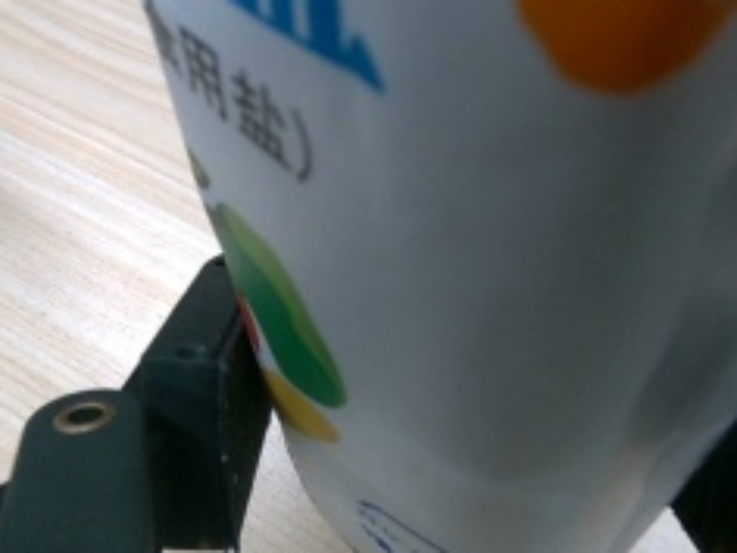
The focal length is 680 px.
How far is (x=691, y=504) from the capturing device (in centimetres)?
8.2

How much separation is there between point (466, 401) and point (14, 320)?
155mm

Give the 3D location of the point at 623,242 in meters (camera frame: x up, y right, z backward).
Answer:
(0.002, 0.016, -0.043)

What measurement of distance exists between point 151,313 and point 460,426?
138 mm

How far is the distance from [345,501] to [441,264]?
4.3cm

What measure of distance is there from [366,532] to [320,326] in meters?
0.035

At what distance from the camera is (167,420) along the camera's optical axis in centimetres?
7.4

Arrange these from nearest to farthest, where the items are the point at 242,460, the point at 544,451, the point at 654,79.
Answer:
the point at 654,79
the point at 544,451
the point at 242,460

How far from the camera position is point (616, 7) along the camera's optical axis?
3.4 centimetres

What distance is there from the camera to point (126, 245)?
19.5 cm

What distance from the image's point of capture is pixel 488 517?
69 mm

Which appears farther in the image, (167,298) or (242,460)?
(167,298)

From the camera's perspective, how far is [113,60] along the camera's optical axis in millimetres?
252

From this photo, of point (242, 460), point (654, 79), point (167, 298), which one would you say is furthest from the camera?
point (167, 298)

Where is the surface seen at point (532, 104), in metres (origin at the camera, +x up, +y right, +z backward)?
(0.010, 0.009, -0.038)

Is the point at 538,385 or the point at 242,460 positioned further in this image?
the point at 242,460

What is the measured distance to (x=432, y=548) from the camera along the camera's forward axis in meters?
0.077

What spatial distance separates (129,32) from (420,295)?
0.835ft

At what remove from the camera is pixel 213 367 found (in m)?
0.073

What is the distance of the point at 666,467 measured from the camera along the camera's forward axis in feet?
0.215

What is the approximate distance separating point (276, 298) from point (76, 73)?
0.727 feet

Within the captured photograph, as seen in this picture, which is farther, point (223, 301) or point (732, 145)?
point (223, 301)

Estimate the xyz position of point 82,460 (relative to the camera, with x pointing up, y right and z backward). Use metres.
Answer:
(-0.017, -0.026, -0.064)
